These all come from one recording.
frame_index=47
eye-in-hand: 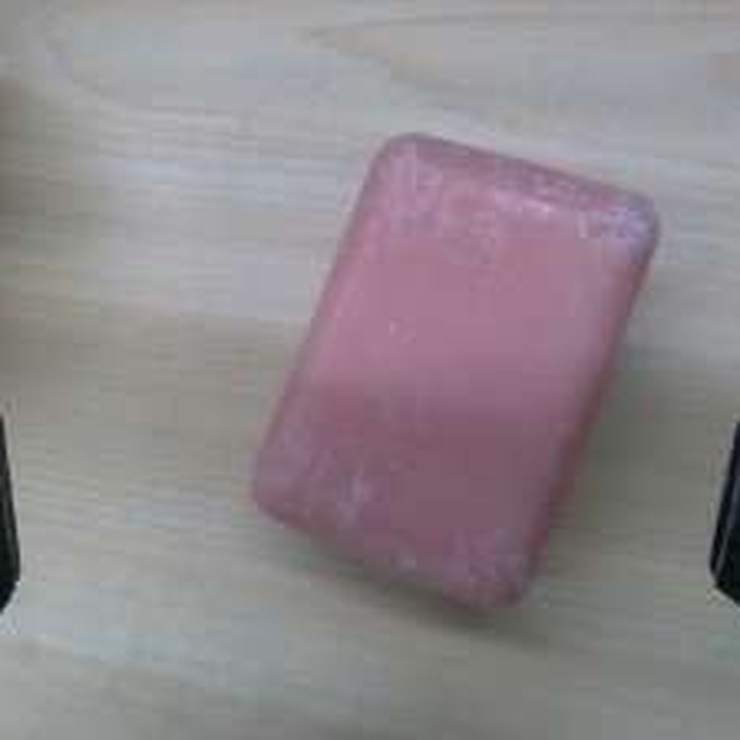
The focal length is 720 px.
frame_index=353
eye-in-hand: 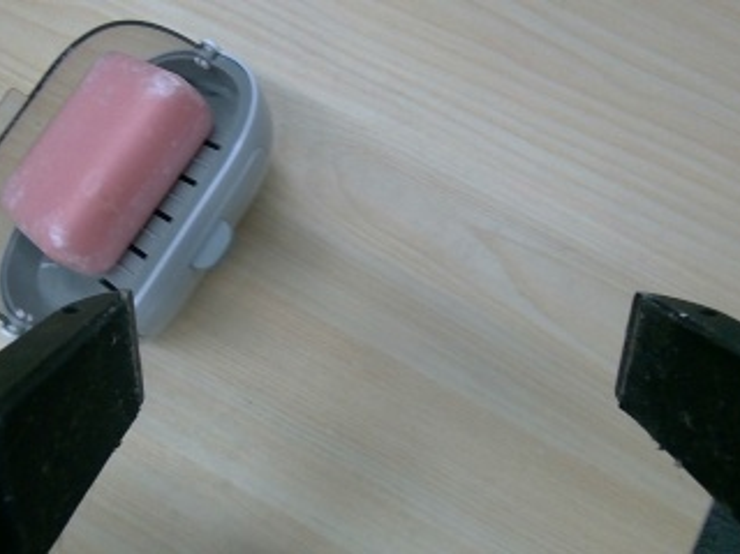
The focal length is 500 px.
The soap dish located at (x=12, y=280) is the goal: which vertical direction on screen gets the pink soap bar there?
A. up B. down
B.

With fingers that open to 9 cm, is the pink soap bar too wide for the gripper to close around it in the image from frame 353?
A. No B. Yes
A.

